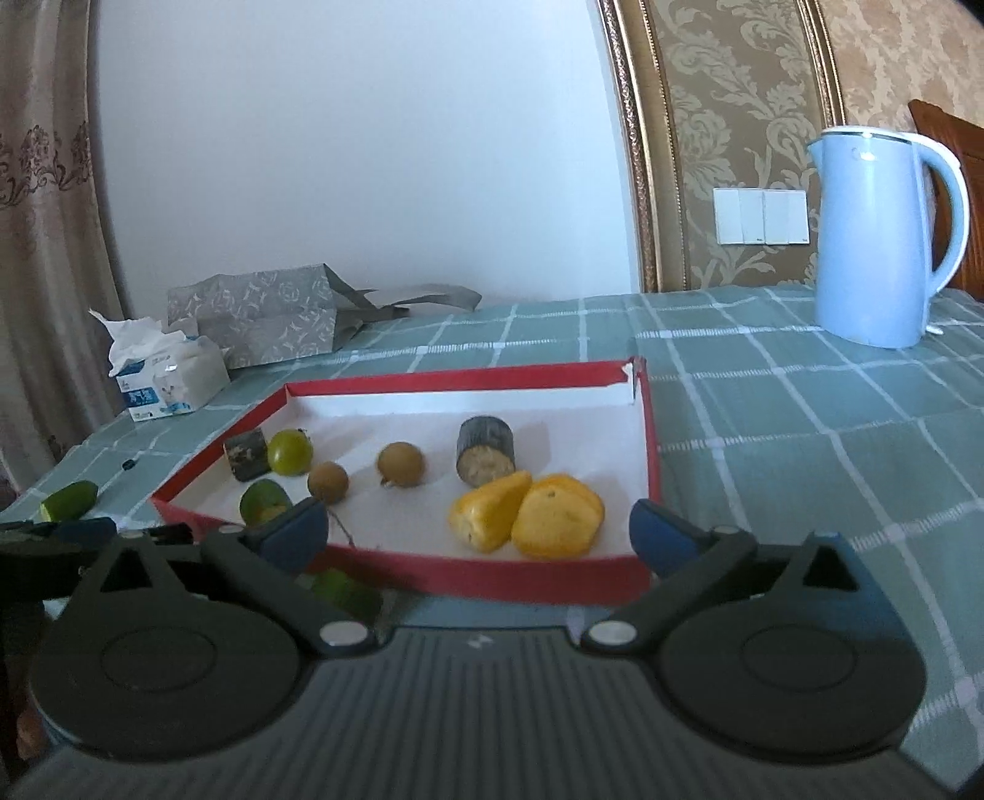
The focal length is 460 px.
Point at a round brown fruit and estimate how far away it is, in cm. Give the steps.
Pixel: (401, 465)
Edge pixels: (376, 464), (425, 464)
Apparent size = 425 - 376 = 49 px
Real size ≈ 3.1 cm
Distance from the camera = focal length × real size / apparent size = 460 × 3.1 / 49 = 29.1 cm
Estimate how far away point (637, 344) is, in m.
0.447
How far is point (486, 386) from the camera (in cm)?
35.9
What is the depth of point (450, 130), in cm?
71.1
